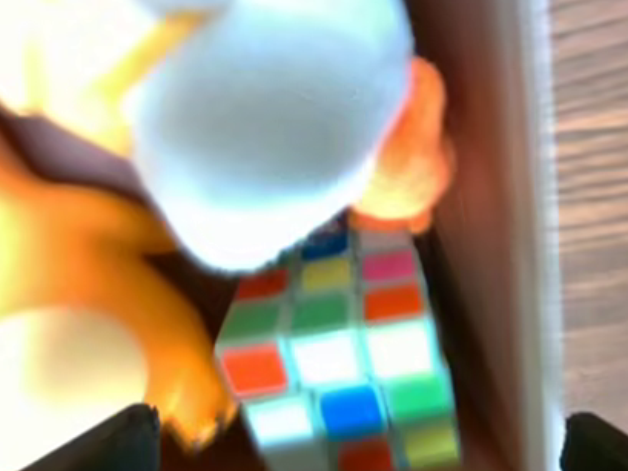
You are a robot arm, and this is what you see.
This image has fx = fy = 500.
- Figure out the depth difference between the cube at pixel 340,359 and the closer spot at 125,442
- approximately 45 millimetres
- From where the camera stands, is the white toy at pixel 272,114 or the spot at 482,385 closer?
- the white toy at pixel 272,114
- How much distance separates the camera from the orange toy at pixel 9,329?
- approximately 124 millimetres
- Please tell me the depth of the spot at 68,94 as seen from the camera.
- approximately 114 millimetres
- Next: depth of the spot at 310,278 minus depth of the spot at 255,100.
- approximately 40 millimetres
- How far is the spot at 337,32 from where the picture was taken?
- approximately 101 millimetres
